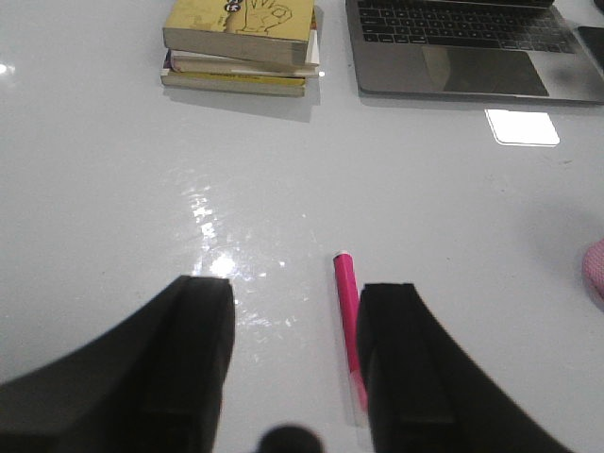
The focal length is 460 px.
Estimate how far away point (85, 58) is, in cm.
51.4
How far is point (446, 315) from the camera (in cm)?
36.7
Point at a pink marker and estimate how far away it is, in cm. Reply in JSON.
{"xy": [346, 316], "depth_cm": 34.8}
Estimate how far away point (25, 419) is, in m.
0.061
